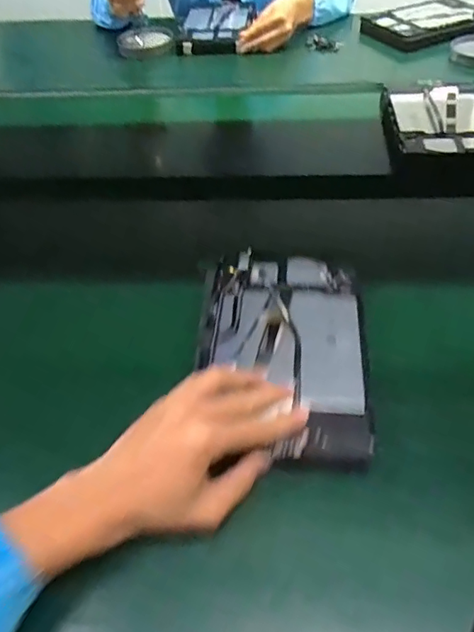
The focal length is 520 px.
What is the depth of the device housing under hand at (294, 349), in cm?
48.5
